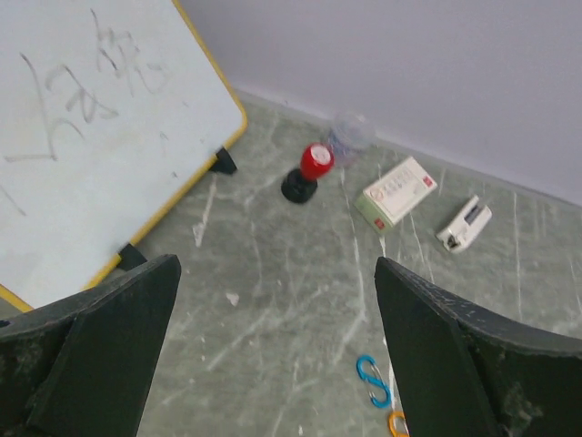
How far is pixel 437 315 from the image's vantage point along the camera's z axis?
0.278 feet

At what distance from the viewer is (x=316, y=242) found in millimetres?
421

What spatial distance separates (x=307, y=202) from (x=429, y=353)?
35.8 centimetres

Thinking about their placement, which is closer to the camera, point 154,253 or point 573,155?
point 154,253

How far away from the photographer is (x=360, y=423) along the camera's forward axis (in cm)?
34.3

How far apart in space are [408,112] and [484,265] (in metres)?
0.242

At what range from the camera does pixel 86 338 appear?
84 mm

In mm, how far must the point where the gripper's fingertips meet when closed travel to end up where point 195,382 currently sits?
219

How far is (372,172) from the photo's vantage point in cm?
50.6

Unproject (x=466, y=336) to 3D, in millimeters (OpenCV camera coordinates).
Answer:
(36, 23, 71)

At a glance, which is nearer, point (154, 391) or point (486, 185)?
point (154, 391)

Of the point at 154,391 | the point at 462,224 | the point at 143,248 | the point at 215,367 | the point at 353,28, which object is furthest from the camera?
the point at 462,224

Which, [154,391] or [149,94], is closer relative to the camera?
[154,391]

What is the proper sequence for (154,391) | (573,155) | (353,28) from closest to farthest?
1. (154,391)
2. (353,28)
3. (573,155)

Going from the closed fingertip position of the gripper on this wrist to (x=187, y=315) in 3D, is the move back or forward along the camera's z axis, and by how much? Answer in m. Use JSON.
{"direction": "forward", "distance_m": 0.184}

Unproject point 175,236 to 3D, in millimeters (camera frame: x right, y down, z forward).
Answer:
(-117, 16, 364)

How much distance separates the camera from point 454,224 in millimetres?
476

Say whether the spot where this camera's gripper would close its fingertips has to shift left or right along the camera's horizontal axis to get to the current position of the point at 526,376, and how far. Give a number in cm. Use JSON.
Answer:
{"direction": "right", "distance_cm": 3.4}

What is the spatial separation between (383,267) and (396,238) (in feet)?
1.148

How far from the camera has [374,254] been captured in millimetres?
442

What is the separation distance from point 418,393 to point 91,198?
290mm

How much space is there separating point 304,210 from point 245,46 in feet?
0.705

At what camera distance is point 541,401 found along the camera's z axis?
5.4 cm

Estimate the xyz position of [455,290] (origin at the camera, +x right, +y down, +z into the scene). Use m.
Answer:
(0.215, 0.091, 0.461)

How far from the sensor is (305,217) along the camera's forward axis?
43.1 cm

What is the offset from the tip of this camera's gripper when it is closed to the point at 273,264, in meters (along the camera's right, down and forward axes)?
(-0.019, 0.028, 0.239)
